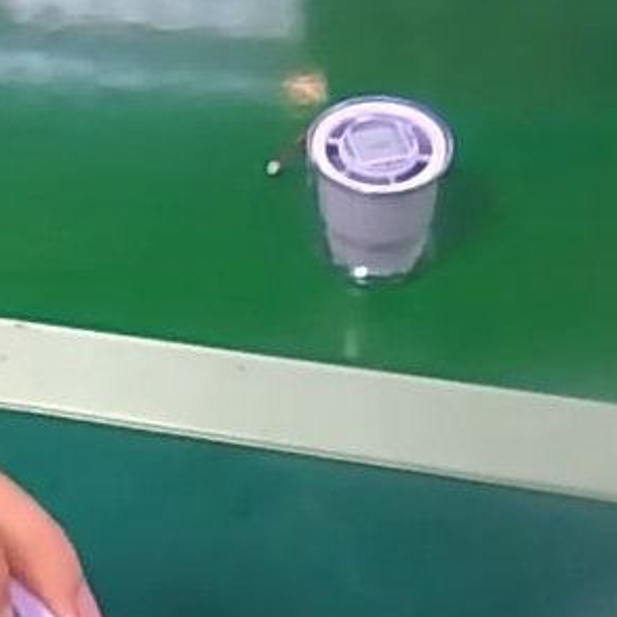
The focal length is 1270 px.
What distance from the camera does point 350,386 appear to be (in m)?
0.50

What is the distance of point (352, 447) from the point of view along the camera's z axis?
1.598 ft

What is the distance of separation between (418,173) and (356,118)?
0.04m

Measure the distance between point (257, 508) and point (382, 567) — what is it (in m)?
0.05

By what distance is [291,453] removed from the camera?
48.5 centimetres

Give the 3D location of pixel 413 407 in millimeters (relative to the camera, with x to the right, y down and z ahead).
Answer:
(40, 37, 496)

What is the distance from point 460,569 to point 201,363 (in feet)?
0.42

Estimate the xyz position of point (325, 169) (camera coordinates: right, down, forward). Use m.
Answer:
(0.007, -0.057, 0.521)

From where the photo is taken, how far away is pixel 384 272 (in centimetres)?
54.0

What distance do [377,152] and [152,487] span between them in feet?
0.53

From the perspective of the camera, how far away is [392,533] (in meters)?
0.47

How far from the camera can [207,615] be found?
17.61 inches

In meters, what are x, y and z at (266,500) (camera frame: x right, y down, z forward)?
(-0.016, 0.069, 0.475)

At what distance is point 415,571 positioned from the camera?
45.5 cm

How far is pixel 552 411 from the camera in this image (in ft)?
1.60

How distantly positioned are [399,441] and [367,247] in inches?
3.41

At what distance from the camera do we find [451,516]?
469mm

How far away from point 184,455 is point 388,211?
126mm
